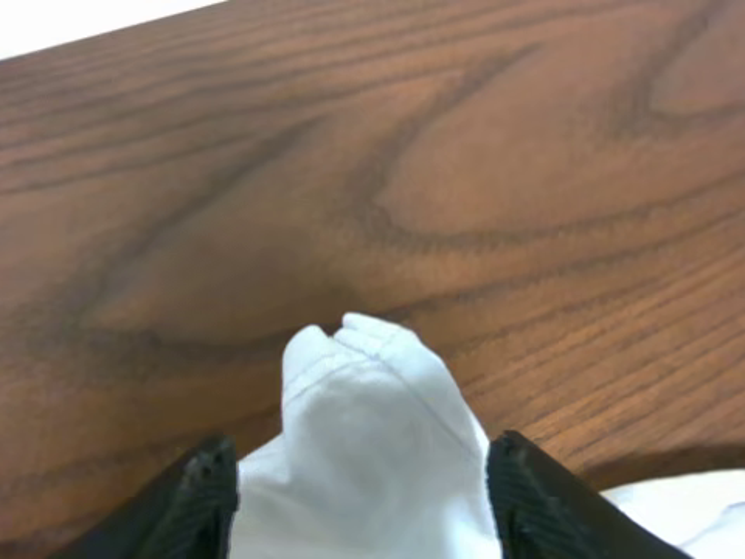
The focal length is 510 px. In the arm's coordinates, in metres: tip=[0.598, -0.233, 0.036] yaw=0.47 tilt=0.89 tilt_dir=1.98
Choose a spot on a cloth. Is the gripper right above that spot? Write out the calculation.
Cloth: pixel (362, 488)
Where the gripper would land: (352, 466)
Error right in the picture ≈ 0.002 m
Error up in the picture ≈ -0.004 m
Picture right, in the arm's axes = (cos(yaw), sin(yaw)) = (cos(0.47), sin(0.47)) = (0.892, 0.453)
Picture up, in the arm's axes = (-sin(yaw), cos(yaw)) = (-0.453, 0.892)
Move = error right × picture right + error up × picture up = 0.002 × (0.892, 0.453) + (-0.004) × (-0.453, 0.892) = (0.004, -0.003) m
New position = tip + move = (0.598, -0.233) + (0.004, -0.003) = (0.602, -0.236) m
Length of the move = √(0.004² + (-0.003)²) = 0.005 m
Lined up (within 0.02 m)? 0.005 < 0.02, so yes
